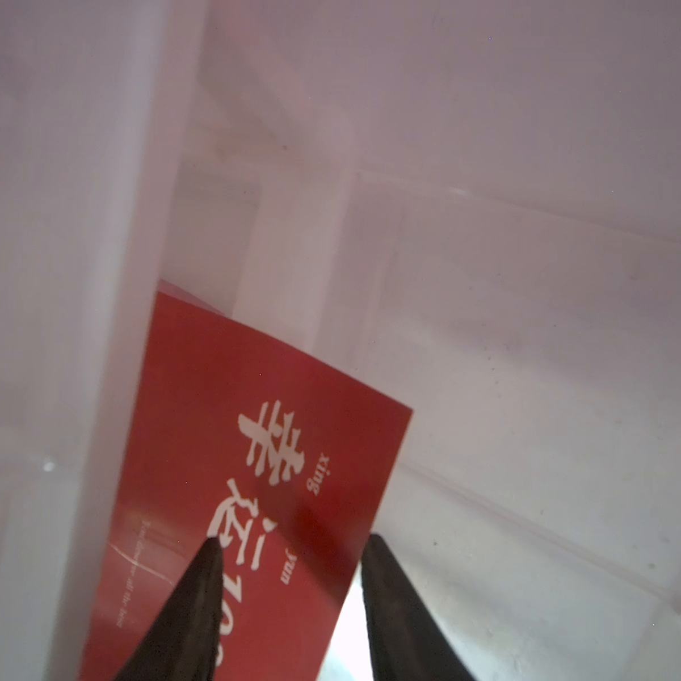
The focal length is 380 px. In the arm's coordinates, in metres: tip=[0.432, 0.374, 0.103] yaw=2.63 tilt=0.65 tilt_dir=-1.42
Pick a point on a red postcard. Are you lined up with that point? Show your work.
Red postcard: at (265, 443)
Spot straight below the gripper: (312, 540)
Gap right in the picture ≈ -0.015 m
Gap up in the picture ≈ 0.023 m
Picture right, in the arm's axes = (cos(yaw), sin(yaw)) = (cos(2.63), sin(2.63)) = (-0.872, 0.490)
Picture up, in the arm's axes = (-sin(yaw), cos(yaw)) = (-0.490, -0.872)
Move = gap right × picture right + gap up × picture up = -0.015 × (-0.872, 0.490) + 0.023 × (-0.490, -0.872) = (0.002, -0.027) m
Goal = tip + move = (0.432, 0.374) + (0.002, -0.027) = (0.434, 0.347) m
Length of the move = √(0.002² + (-0.027)²) = 0.027 m
Lined up (within 0.02 m)? 0.027 ≥ 0.02, so no
